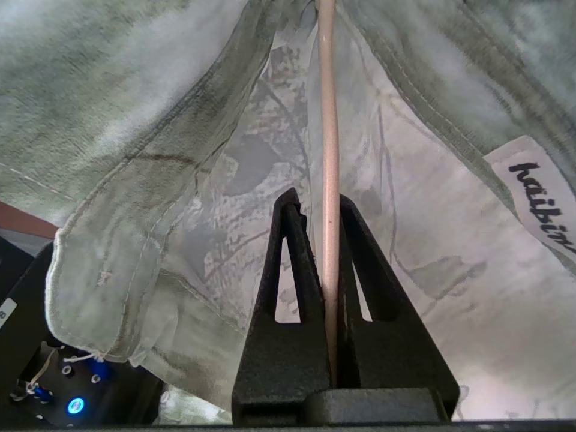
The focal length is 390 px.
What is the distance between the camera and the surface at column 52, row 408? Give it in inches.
16.5 inches

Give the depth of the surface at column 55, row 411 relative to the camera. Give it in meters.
0.418 meters

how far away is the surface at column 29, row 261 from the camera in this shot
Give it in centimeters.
26.2 centimeters

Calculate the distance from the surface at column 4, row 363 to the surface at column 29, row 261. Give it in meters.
0.067 meters

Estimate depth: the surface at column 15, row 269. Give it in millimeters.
253 millimeters

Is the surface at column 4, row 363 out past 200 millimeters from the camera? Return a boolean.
True

